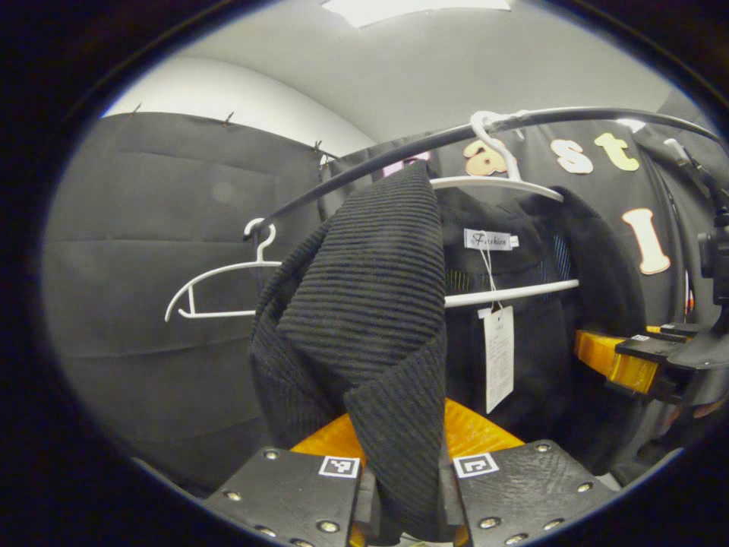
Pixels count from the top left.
[request] Of point x=273, y=209 and point x=389, y=164, which one is farther from the camera?
[reply] point x=273, y=209
[request] Looking at this photo, would you say point x=462, y=184 is nearer to the camera than point x=441, y=112? Write 1 for yes and 0 for no.
[reply] 1
[request] Looking at this photo, what's the depth of point x=333, y=335?
[reply] 3.5 inches
[request] the depth at point x=597, y=305?
[reply] 4.9 inches
[request] From the camera, how far is point x=591, y=278?
[reply] 5.3 inches
